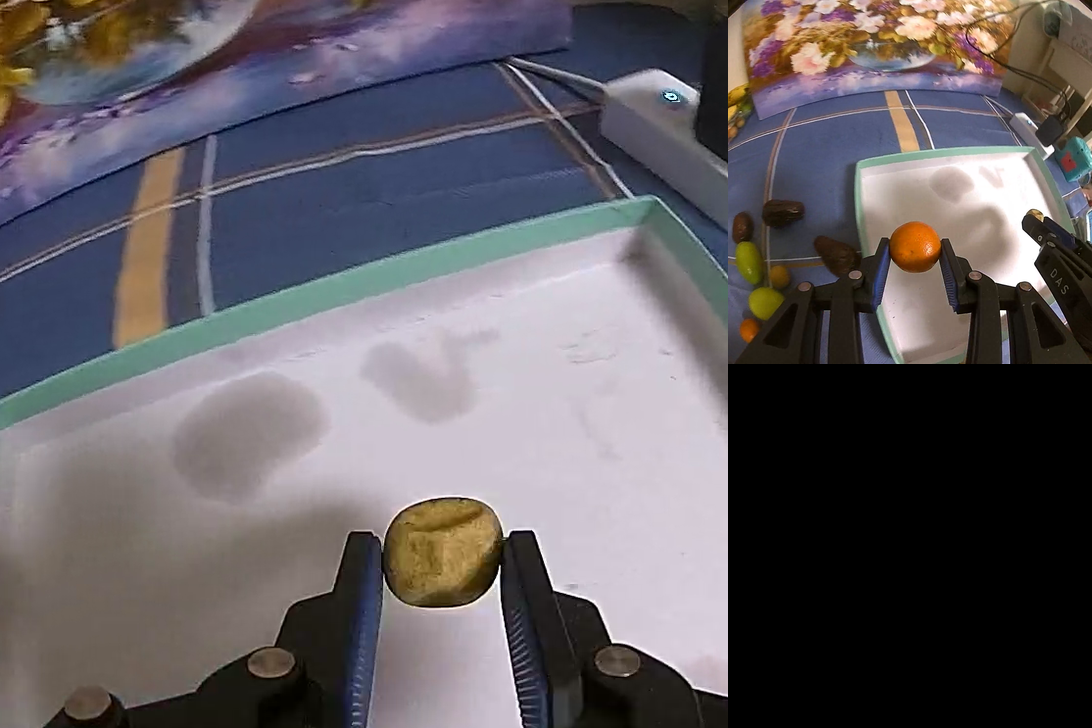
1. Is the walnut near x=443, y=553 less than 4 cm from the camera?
no
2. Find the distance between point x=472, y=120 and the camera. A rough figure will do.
31 cm.
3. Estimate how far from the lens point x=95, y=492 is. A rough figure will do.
Somewhere near 21 cm.
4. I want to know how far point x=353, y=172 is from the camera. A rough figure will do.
Its depth is about 30 cm.
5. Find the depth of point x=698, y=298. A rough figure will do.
It's 19 cm away.
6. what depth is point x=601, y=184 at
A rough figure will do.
Estimated at 26 cm.
